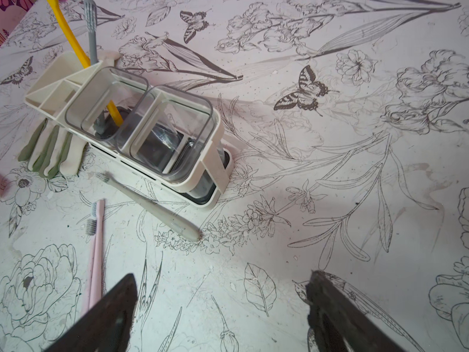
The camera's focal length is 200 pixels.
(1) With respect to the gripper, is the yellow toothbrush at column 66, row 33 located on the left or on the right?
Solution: left
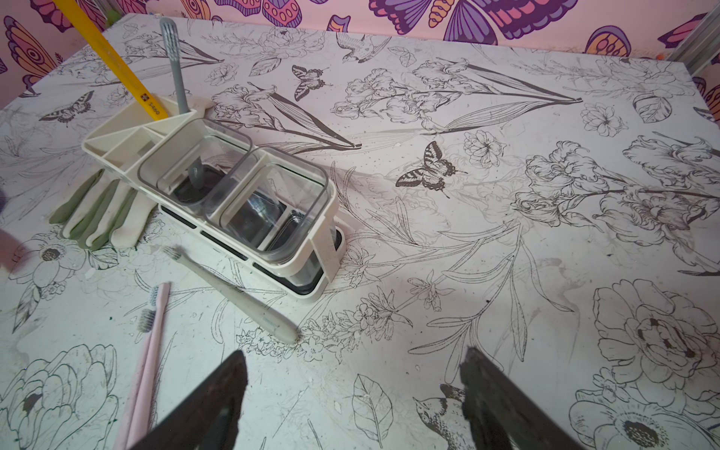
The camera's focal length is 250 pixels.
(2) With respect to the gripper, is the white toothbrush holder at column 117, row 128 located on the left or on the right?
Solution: left
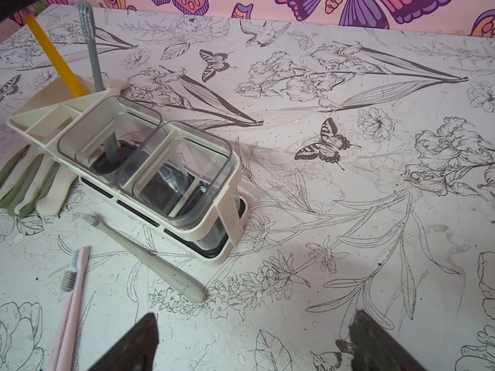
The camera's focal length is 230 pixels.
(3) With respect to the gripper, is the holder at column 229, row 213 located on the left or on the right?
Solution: left
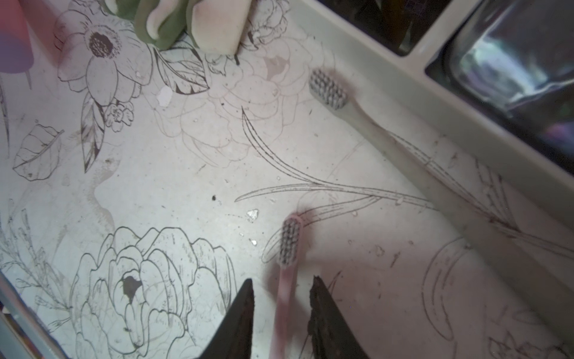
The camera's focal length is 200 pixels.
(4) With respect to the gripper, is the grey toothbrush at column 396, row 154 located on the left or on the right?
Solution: right
